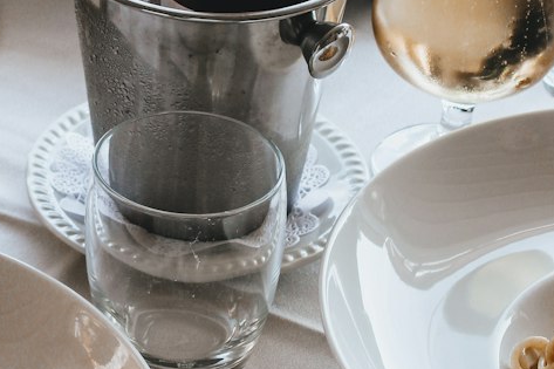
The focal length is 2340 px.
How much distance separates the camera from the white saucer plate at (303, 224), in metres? roughly 1.036 m
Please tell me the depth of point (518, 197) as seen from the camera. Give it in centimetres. roughly 100.6 cm
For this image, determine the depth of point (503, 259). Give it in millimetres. roughly 981 mm
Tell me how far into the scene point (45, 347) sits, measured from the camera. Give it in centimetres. roughly 89.6 cm
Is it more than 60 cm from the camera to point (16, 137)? yes
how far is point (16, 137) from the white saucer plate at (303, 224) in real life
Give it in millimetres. roughly 151 mm
